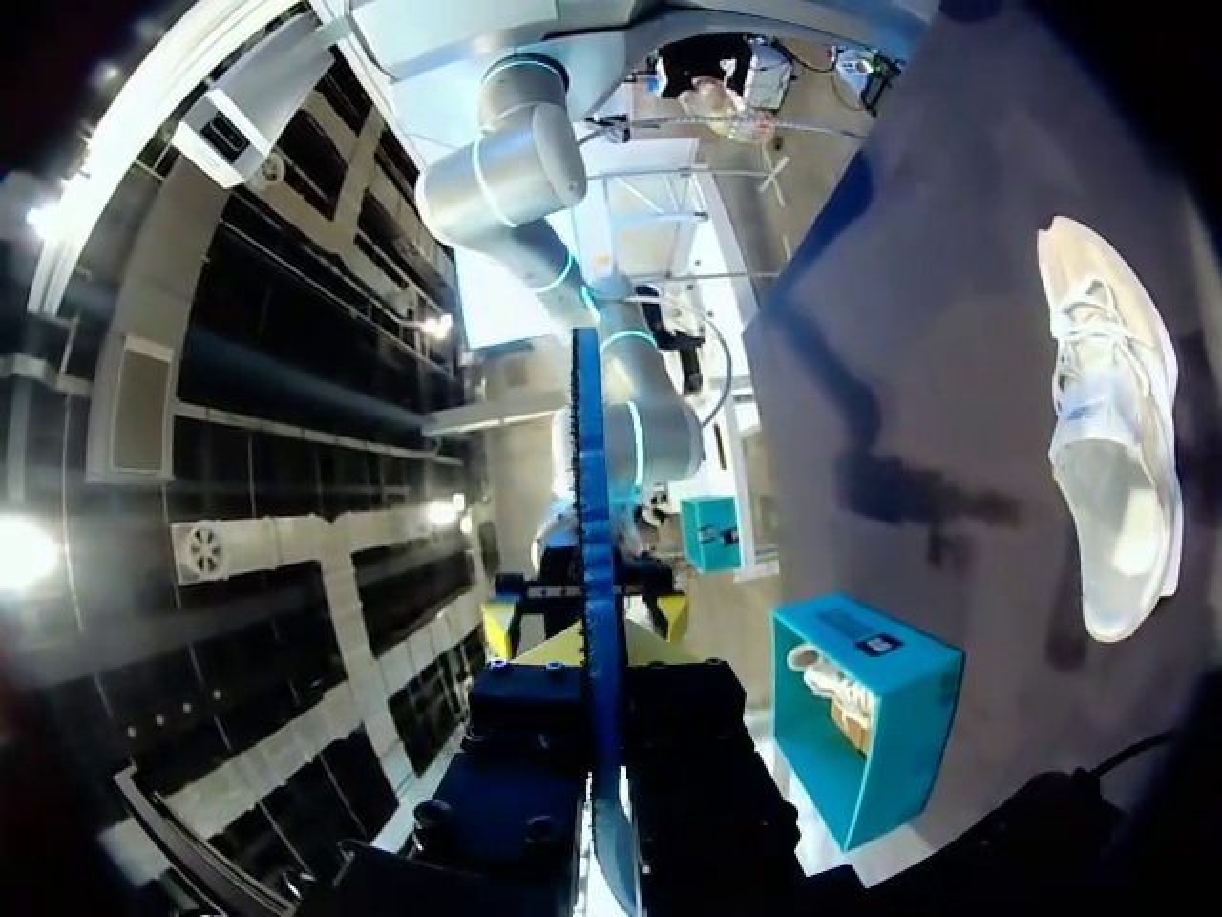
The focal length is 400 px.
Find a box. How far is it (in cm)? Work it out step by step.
Location: (711, 516)
Opposite edges: (706, 497), (714, 571)
Apparent size = sqrt((714 - 706)**2 + (571 - 497)**2) = 74 px
Physical size ~ 29.2 cm
Depth = focal length * physical size / apparent size = 400 * 29.2 / 74 = 157.8 cm
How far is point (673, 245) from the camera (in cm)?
383.7
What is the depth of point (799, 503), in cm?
81.3
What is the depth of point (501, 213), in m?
0.35
